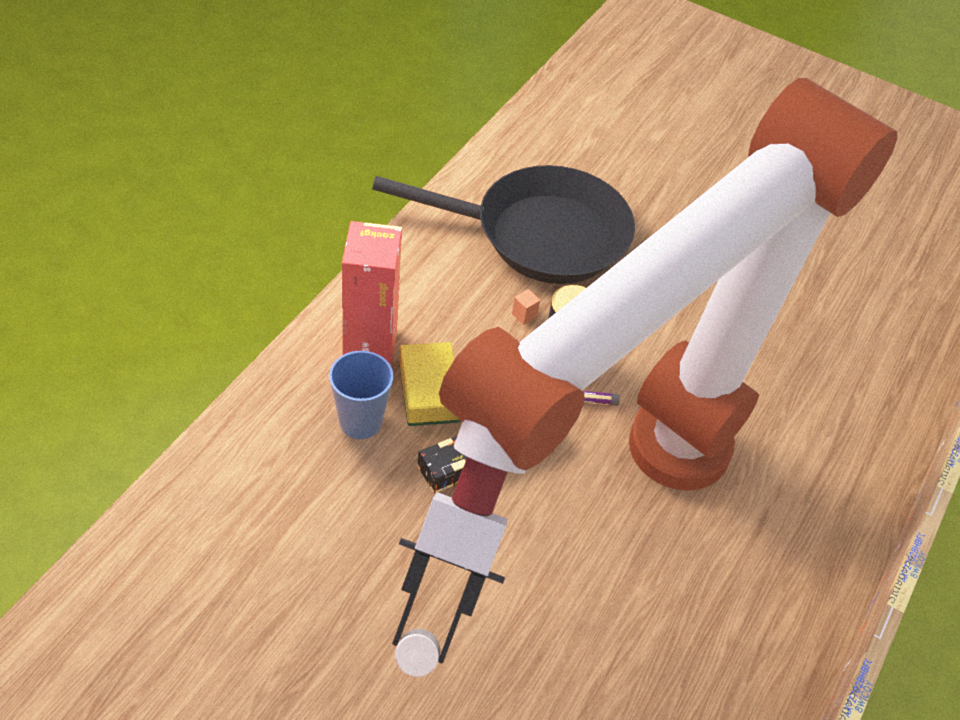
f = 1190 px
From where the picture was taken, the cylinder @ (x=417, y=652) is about one hundred twenty-eight centimetres away.
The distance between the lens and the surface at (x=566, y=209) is one hundred eighty-nine centimetres.
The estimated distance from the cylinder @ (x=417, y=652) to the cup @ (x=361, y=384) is forty-three centimetres.
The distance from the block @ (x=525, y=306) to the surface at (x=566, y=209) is twenty-six centimetres.
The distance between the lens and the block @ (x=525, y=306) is one hundred seventy-one centimetres.
